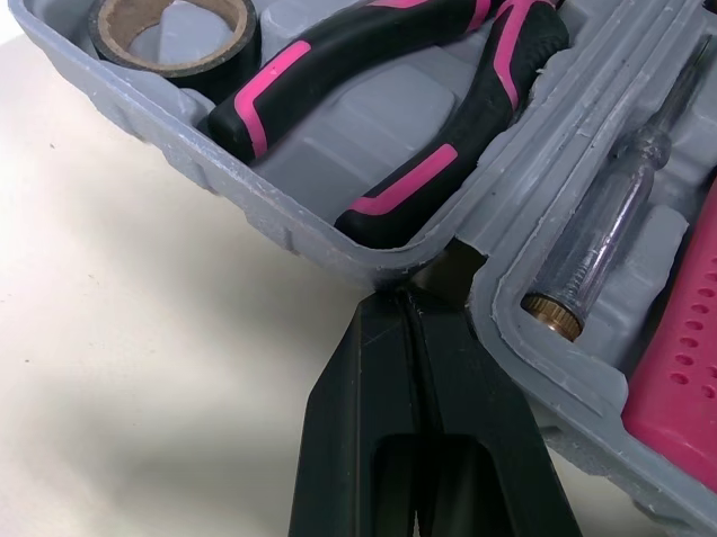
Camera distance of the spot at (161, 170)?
0.097 metres
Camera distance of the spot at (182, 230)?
0.094 metres
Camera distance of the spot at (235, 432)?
0.082 metres
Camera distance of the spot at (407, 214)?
0.093 metres
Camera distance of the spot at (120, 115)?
0.097 metres
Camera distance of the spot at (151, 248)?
0.093 metres
